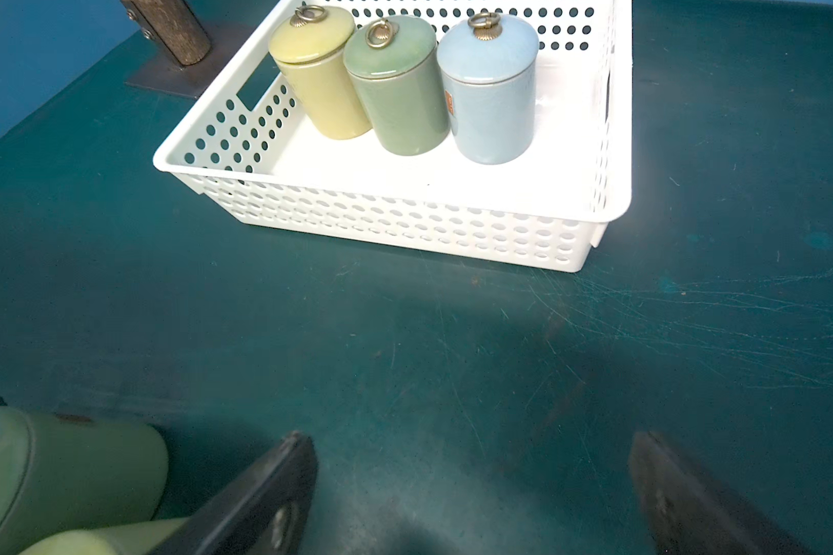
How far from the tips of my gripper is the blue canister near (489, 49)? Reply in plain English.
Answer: Distance from the fingertips to the blue canister near (489, 49): 266 mm.
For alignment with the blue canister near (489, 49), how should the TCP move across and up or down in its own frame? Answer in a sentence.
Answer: To line the gripper up with the blue canister near (489, 49) in its own frame, it should move 15 mm to the right and 108 mm up.
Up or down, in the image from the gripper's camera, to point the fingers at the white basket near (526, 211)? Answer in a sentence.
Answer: Seen from the hand camera, aiming at the white basket near (526, 211) calls for a shift up.
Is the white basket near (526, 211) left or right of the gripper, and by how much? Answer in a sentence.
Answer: Measured left/right from the fingertips, the white basket near (526, 211) sits 36 mm to the right.
